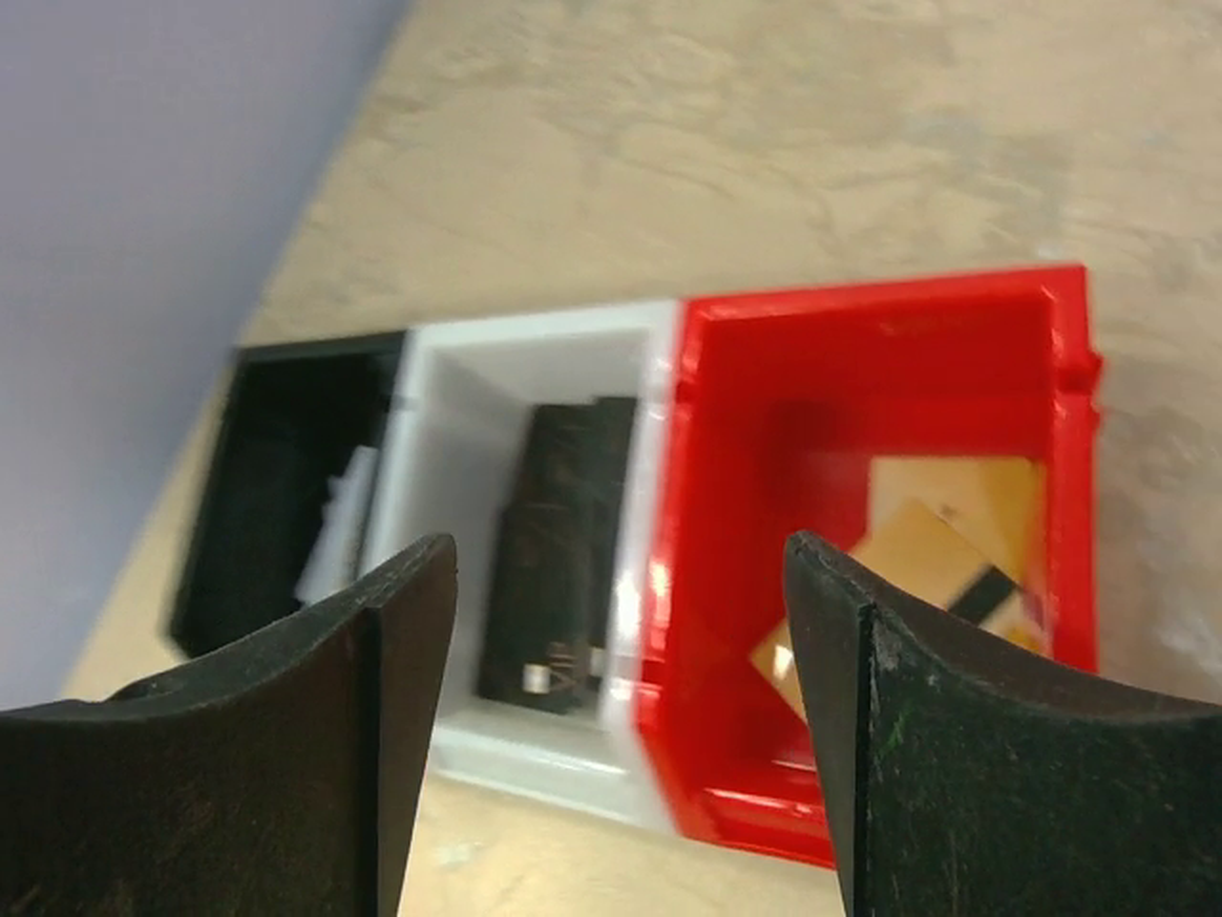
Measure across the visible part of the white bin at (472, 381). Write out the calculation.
True size: about 18.3 cm
Edges: (515, 791), (523, 316)
Apparent size = sqrt((523 - 515)^2 + (791 - 316)^2) = 475 px
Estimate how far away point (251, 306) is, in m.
0.53
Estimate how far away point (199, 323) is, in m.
0.52
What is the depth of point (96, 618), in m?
0.53
